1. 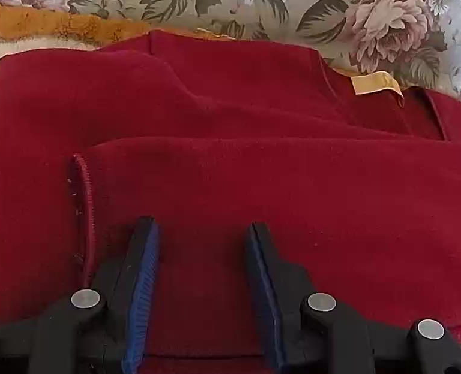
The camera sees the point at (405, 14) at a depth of 0.252 metres.
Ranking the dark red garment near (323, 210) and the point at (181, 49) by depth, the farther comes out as the point at (181, 49).
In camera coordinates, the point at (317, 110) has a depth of 0.201 metres.
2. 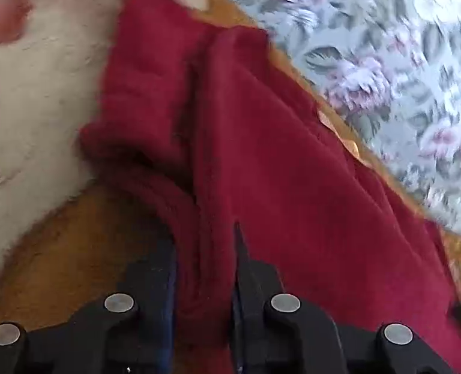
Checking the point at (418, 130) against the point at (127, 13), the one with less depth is the point at (127, 13).
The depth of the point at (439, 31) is 0.403 metres.
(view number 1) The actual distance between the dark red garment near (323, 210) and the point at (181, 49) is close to 0.119 metres.
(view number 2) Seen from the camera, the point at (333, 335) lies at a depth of 0.071 metres.
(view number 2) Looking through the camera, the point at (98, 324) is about 0.072 metres away.
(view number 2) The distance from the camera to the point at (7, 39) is 0.131 metres.
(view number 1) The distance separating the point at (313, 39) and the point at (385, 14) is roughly 0.066 metres.
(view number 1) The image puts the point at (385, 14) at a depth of 0.251 metres.
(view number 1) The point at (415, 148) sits 0.181 metres from the camera.
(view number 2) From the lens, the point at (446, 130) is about 0.464 metres away.
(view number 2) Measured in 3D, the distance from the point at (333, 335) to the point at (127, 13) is 0.184 metres.
